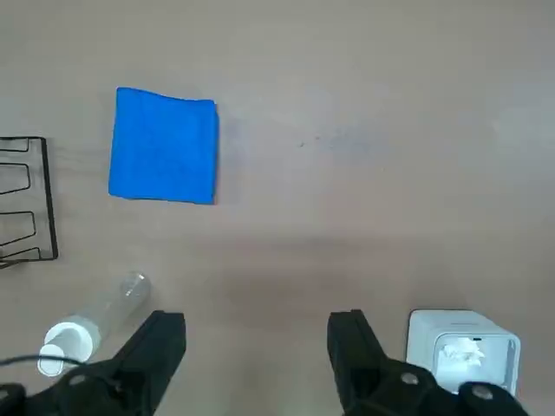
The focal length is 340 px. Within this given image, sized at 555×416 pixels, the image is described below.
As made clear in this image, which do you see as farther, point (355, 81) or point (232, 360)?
point (232, 360)

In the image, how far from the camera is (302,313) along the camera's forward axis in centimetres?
66.5

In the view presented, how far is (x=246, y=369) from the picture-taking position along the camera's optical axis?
2.218ft

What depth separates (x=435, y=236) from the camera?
656 millimetres

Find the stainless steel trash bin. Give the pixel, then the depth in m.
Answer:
(465, 350), 0.672 m

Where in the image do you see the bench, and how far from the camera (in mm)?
(364, 104), 621 mm

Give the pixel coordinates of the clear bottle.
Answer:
(91, 321)

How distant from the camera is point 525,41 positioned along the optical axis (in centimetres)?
61.8

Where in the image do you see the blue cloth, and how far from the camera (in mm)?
(166,146), 600 mm

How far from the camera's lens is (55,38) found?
1.946 feet

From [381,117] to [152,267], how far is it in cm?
52.0

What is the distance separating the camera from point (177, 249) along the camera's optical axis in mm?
643

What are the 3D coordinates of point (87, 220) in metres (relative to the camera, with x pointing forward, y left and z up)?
(0.631, 0.366, -0.017)

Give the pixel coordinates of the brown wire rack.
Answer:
[27, 200]

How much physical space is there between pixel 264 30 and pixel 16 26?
1.428 feet

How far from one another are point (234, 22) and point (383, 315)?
625mm

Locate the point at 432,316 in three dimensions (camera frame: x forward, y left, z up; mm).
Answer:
(630, -287, -199)

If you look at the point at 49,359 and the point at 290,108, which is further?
the point at 290,108

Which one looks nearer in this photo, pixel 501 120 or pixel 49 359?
pixel 49 359

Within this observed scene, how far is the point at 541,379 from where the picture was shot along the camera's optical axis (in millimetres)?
702

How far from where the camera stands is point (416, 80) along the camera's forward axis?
61.9 centimetres

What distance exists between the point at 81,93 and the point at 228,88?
267 mm
